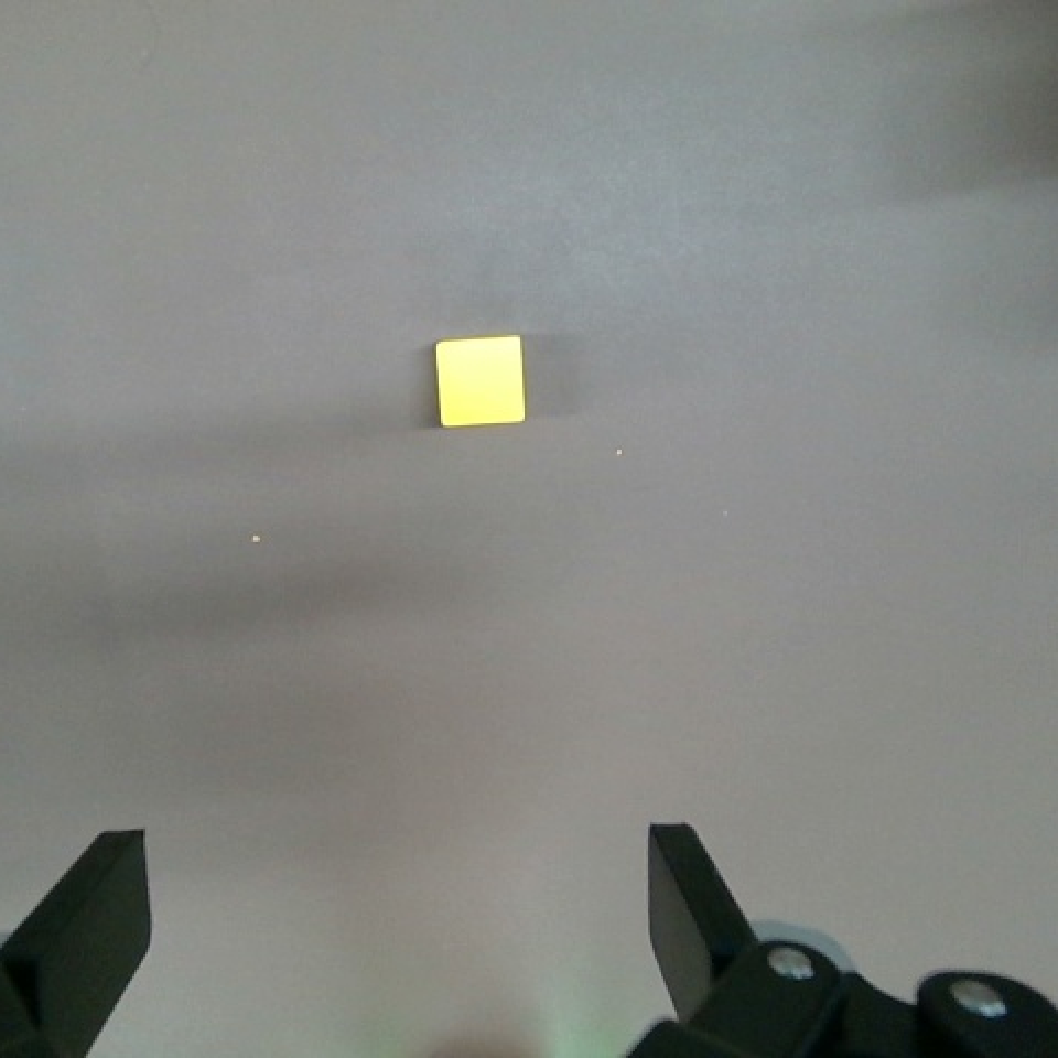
In this image, is the small bright yellow block narrower than 7 centimetres? True or false?
=> true
What's the range from the camera to the small bright yellow block (cm)?
=> around 49.6 centimetres
